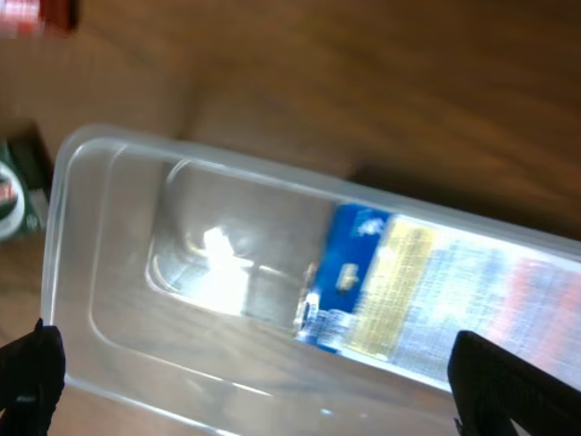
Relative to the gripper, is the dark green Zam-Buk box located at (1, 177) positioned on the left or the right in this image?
Left.
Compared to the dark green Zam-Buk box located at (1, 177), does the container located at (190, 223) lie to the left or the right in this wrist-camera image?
Right.
